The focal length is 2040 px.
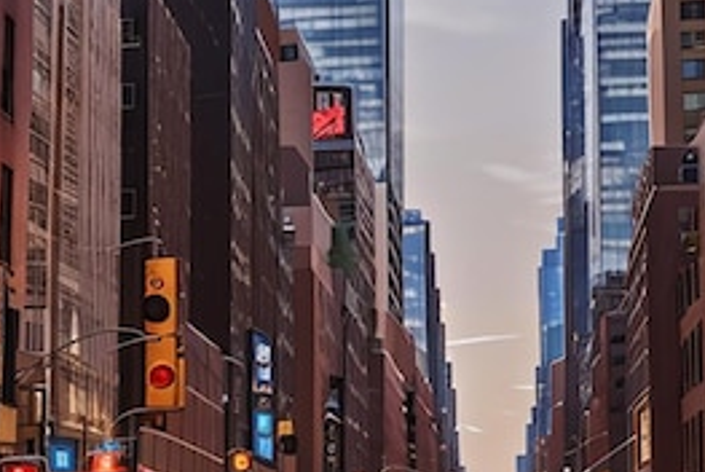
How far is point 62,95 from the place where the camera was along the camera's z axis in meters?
77.1

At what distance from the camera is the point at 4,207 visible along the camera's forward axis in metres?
49.2

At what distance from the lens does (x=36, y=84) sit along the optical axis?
242ft

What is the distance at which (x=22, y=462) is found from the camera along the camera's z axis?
45.8 m

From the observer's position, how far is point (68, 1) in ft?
260

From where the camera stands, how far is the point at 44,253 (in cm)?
7469

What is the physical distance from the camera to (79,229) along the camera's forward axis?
79233 millimetres

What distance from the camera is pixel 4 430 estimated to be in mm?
49900
